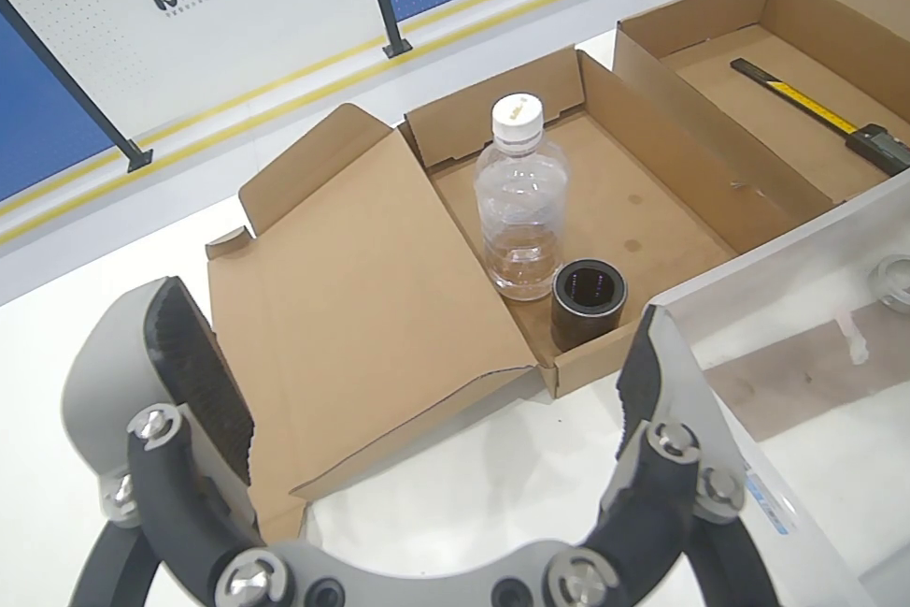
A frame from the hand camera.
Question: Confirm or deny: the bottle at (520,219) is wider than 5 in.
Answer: No

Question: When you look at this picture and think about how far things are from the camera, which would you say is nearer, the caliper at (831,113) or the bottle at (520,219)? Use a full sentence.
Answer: Between the caliper at (831,113) and the bottle at (520,219), the lens is nearest to the bottle.

